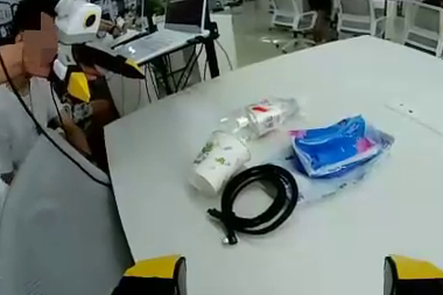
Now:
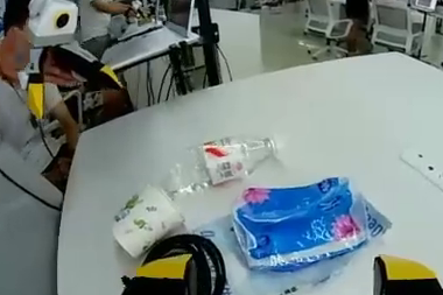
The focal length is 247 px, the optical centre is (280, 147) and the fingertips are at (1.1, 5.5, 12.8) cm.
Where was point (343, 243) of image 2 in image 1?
[366, 153]
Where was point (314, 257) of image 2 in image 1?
[350, 164]
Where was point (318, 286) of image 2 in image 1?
[358, 182]
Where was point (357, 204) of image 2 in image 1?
[369, 130]
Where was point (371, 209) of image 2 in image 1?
[379, 132]
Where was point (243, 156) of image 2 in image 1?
[280, 111]
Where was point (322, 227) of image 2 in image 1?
[350, 146]
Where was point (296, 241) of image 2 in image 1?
[336, 156]
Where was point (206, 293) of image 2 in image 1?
[287, 198]
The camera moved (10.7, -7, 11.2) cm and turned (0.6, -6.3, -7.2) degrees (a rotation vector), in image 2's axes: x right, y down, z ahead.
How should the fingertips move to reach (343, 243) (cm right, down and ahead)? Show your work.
Match in image 1: (366, 153)
Lens distortion: too large to triangulate
Estimated depth: about 24.8 cm
Right of the camera: about 6.9 cm
Down from the camera: about 10.4 cm
From the fingertips = (right, down, depth) - fingertips = (6.9, 10.4, 24.8) - (1.1, 5.5, 12.8) = (5.8, 4.9, 12.0) cm
Between the fingers? no
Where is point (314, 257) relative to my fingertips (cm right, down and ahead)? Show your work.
Match in image 1: (350, 164)
Lens distortion: too large to triangulate
Estimated depth: about 23.8 cm
Right of the camera: about 3.6 cm
Down from the camera: about 11.4 cm
From the fingertips = (right, down, depth) - fingertips = (3.6, 11.4, 23.8) - (1.1, 5.5, 12.8) = (2.5, 5.9, 11.0) cm
Between the fingers? no
